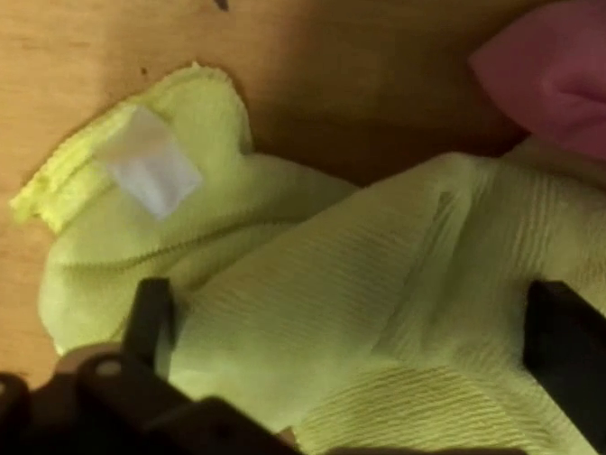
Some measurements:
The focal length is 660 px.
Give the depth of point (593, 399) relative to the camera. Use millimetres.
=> 140 mm.
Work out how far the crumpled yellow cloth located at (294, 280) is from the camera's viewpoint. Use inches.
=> 6.3 in.
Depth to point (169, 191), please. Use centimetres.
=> 17.2 cm.
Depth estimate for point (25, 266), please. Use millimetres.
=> 197 mm.
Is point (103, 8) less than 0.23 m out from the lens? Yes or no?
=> Yes.
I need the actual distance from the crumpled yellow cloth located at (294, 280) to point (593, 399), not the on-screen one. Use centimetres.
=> 6.6 cm.
